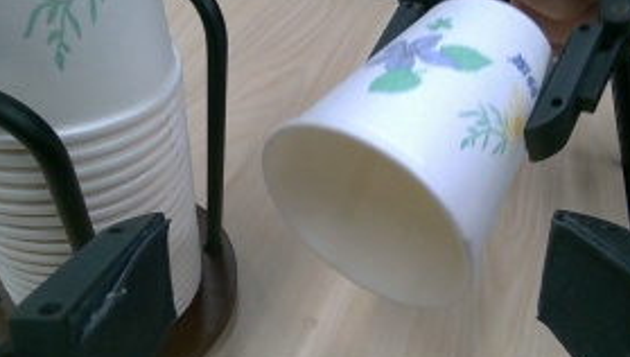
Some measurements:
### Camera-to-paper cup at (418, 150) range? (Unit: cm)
11.4

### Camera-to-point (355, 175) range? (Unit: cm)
12.7

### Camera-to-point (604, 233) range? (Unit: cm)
8.0

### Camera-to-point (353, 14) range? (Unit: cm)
46.6

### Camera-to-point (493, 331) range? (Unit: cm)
22.5

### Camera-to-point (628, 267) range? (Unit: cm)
7.1

